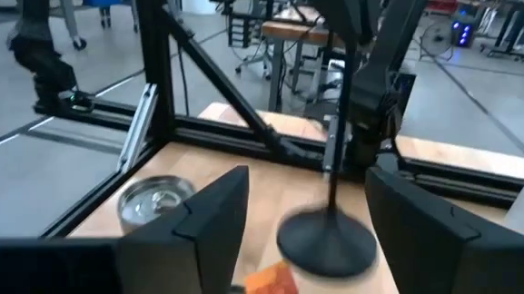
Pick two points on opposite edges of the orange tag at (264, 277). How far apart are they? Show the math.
Physical span ~ 3.4 cm
Edge pixels: (247, 277), (291, 277)
Span in pixels = 291 - 247 = 44 px
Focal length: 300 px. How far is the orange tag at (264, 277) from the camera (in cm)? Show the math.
Distance = focal length * physical span / span in pixels = 300 * 3.4 / 44 = 23.2 cm
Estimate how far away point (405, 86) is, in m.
2.355
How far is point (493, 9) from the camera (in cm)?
478.1
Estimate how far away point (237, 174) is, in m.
0.095
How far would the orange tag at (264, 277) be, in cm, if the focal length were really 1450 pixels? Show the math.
Distance = focal length * physical span / span in pixels = 1450 * 3.4 / 44 = 112.0 cm
